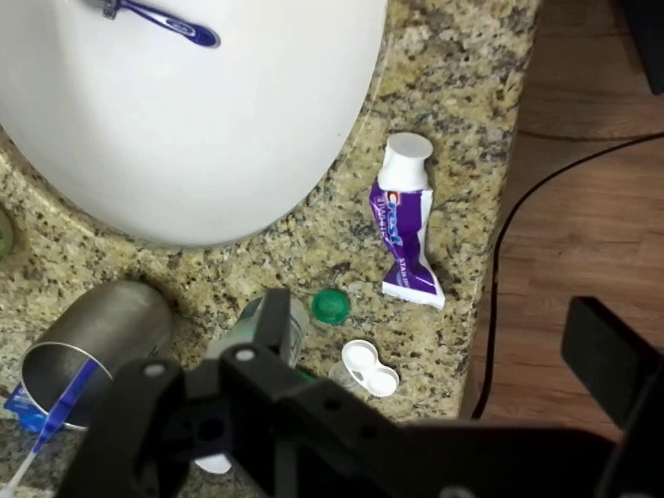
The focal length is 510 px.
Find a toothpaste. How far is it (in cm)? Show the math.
Pixel: (403, 227)
Endpoints: (398, 133), (411, 301)
Size in the image = sqrt((411 - 398)^2 + (301 - 133)^2) = 169 px
Actual size ≈ 13.2 cm
Distance = focal length * actual size / size in the image = 510 * 13.2 / 169 = 39.8 cm
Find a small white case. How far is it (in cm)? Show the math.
Pixel: (371, 369)
Endpoints: (347, 343), (391, 394)
Size in the image = sqrt((391 - 347)^2 + (394 - 343)^2) = 67 px
Actual size ≈ 6.3 cm
Distance = focal length * actual size / size in the image = 510 * 6.3 / 67 = 48.0 cm
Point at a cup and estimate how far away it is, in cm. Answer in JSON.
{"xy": [128, 324], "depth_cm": 41.8}
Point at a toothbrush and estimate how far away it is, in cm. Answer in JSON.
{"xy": [68, 395], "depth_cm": 40.9}
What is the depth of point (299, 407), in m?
0.090
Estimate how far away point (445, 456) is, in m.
0.080
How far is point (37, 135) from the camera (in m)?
0.436
